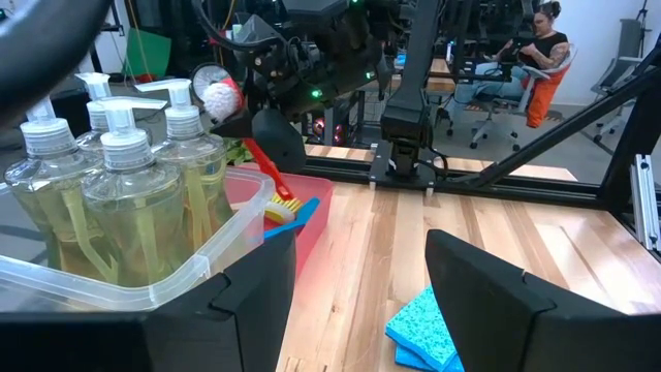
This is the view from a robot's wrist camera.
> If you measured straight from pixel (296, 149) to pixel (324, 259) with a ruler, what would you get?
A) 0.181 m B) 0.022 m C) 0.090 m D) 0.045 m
A
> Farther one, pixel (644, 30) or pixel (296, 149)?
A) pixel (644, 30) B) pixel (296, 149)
A
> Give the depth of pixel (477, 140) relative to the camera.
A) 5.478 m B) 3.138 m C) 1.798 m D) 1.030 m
B
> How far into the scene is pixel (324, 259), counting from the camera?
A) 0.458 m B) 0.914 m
A
